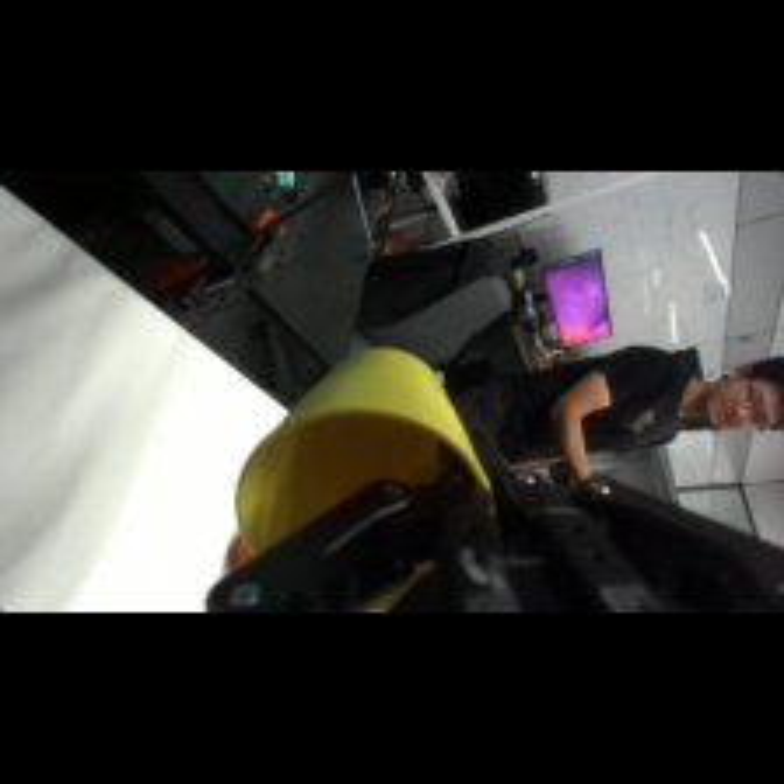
### Report the longest visible dimension of the monitor.
(1) 8.0 ft
(2) 2.7 ft
(3) 1.6 ft
(4) 4.7 ft
3

